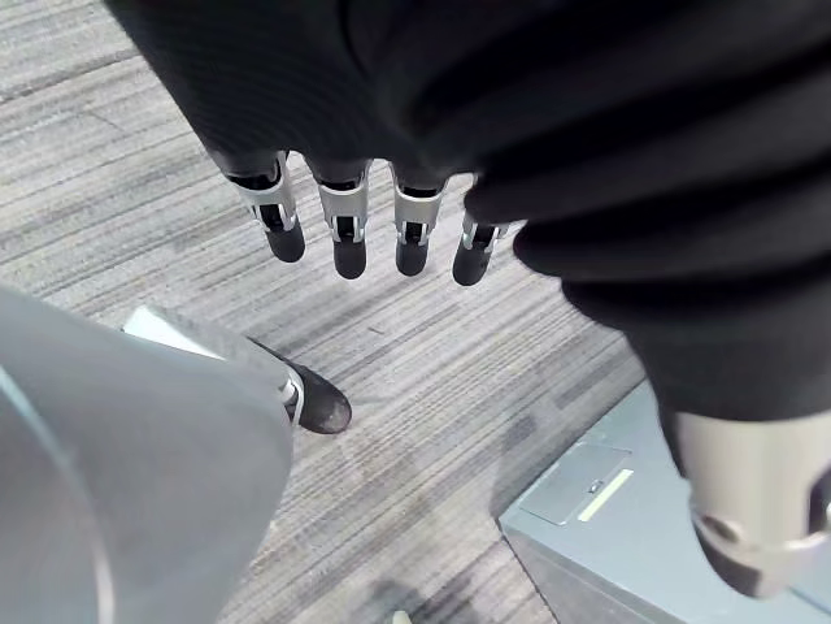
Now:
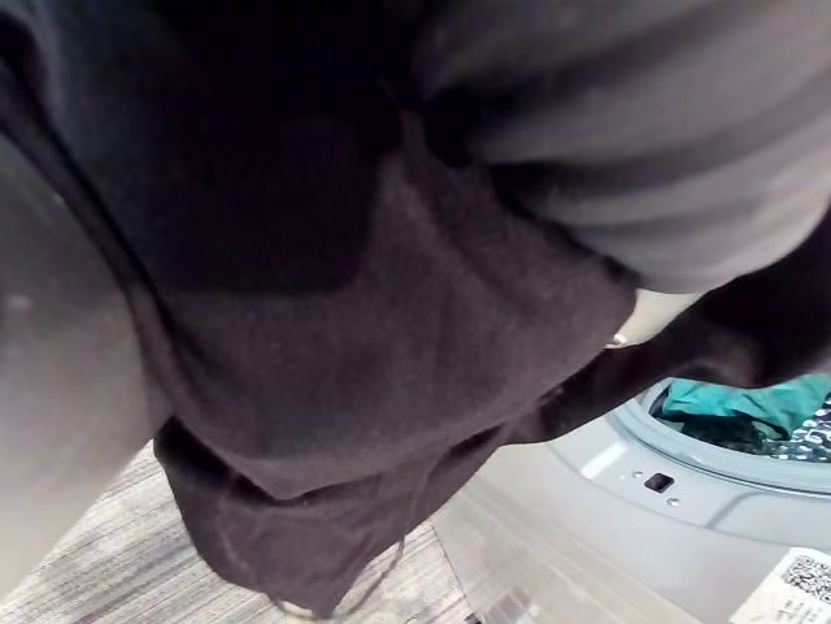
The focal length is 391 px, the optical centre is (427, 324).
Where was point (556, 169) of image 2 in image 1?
moved
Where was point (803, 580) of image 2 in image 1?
out of view
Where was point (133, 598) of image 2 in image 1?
out of view
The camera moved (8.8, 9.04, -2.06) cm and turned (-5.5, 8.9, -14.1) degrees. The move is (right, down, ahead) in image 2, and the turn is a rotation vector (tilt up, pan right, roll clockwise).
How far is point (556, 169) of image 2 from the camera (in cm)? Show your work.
Same point in image 1: it moved, so can't triangulate
Depth ≈ 5.3 cm
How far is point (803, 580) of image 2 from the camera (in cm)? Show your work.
Same point in image 1: out of view, so can't triangulate
Depth ≈ 19.6 cm
